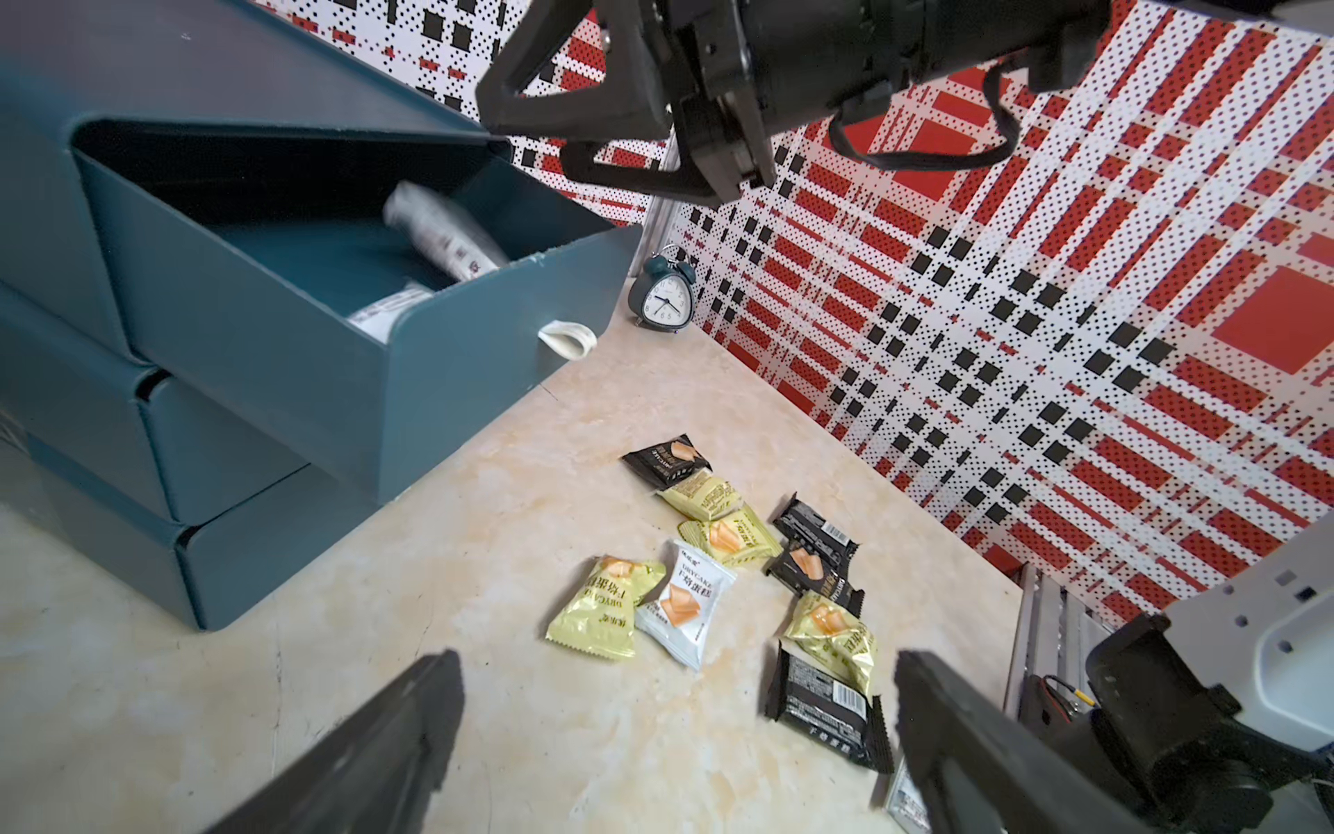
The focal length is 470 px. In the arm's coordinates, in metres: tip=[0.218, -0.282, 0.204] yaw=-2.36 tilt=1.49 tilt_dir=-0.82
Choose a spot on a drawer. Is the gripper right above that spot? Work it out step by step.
Drawer: at (122, 418)
Spot straight below the gripper: below the picture
Offset right in the picture ~ -0.182 m
Offset up in the picture ~ 0.083 m
Picture right, in the arm's axes = (cos(yaw), sin(yaw)) = (cos(-2.36), sin(-2.36)) = (-0.710, -0.704)
Picture up, in the arm's axes = (-sin(yaw), cos(yaw)) = (0.704, -0.710)
Move = offset right * picture right + offset up * picture up = -0.182 * (-0.710, -0.704) + 0.083 * (0.704, -0.710) = (0.188, 0.069) m
New position = tip + move = (0.218, -0.282) + (0.188, 0.069) = (0.406, -0.213) m
Distance to move = sqrt(0.188**2 + 0.069**2) = 0.200 m
Lined up (within 0.02 m)? 0.200 >= 0.02, so no
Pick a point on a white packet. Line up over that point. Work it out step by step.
White packet: at (674, 618)
Spot straight below the gripper: below the picture
Offset right in the picture ~ 0.068 m
Offset up in the picture ~ 0.149 m
Picture right, in the arm's axes = (cos(yaw), sin(yaw)) = (cos(-2.36), sin(-2.36)) = (-0.710, -0.704)
Picture up, in the arm's axes = (-sin(yaw), cos(yaw)) = (0.704, -0.710)
Move = offset right * picture right + offset up * picture up = 0.068 * (-0.710, -0.704) + 0.149 * (0.704, -0.710) = (0.057, -0.154) m
New position = tip + move = (0.218, -0.282) + (0.057, -0.154) = (0.275, -0.436) m
Distance to move = sqrt(0.057**2 + (-0.154)**2) = 0.164 m
Already lined up (within 0.02 m)? 0.164 >= 0.02, so no
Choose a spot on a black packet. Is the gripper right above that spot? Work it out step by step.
Black packet: at (822, 707)
Spot straight below the gripper: below the picture
Offset right in the picture ~ 0.178 m
Offset up in the picture ~ 0.117 m
Picture right, in the arm's axes = (cos(yaw), sin(yaw)) = (cos(-2.36), sin(-2.36)) = (-0.710, -0.704)
Picture up, in the arm's axes = (-sin(yaw), cos(yaw)) = (0.704, -0.710)
Move = offset right * picture right + offset up * picture up = 0.178 * (-0.710, -0.704) + 0.117 * (0.704, -0.710) = (-0.044, -0.208) m
New position = tip + move = (0.218, -0.282) + (-0.044, -0.208) = (0.174, -0.490) m
Distance to move = sqrt((-0.044)**2 + (-0.208)**2) = 0.213 m
Lined up (within 0.02 m)? 0.213 >= 0.02, so no
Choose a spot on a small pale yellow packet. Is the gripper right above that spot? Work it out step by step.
Small pale yellow packet: at (590, 627)
Spot straight below the gripper: below the picture
Offset right in the picture ~ 0.012 m
Offset up in the picture ~ 0.129 m
Picture right, in the arm's axes = (cos(yaw), sin(yaw)) = (cos(-2.36), sin(-2.36)) = (-0.710, -0.704)
Picture up, in the arm's axes = (-sin(yaw), cos(yaw)) = (0.704, -0.710)
Move = offset right * picture right + offset up * picture up = 0.012 * (-0.710, -0.704) + 0.129 * (0.704, -0.710) = (0.082, -0.100) m
New position = tip + move = (0.218, -0.282) + (0.082, -0.100) = (0.300, -0.382) m
Distance to move = sqrt(0.082**2 + (-0.100)**2) = 0.129 m
Lined up (within 0.02 m)? 0.129 >= 0.02, so no
